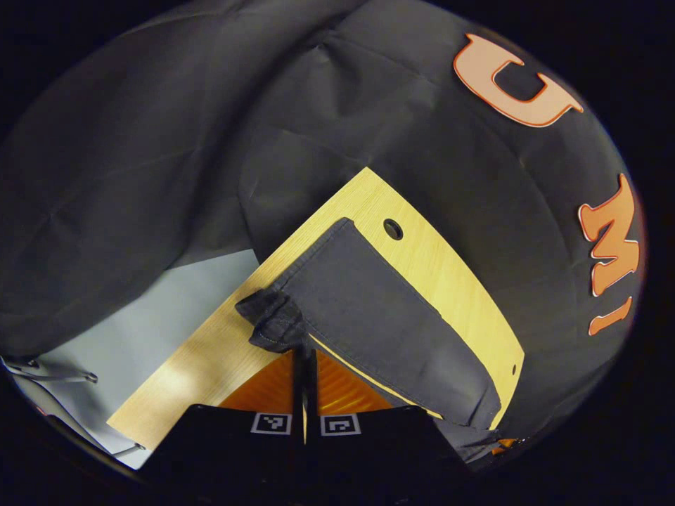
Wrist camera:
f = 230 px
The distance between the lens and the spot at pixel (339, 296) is 34.3 cm.
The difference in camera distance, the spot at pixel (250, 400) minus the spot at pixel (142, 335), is -58.5 cm.
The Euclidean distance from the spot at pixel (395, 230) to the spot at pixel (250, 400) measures 47.0 cm.
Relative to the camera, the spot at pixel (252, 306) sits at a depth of 25.1 cm.
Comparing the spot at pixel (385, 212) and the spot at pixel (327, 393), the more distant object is the spot at pixel (385, 212).
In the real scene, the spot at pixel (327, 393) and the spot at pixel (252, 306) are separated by 19.0 cm, point to point.
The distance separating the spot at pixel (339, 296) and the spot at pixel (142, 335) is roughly 98.7 cm.
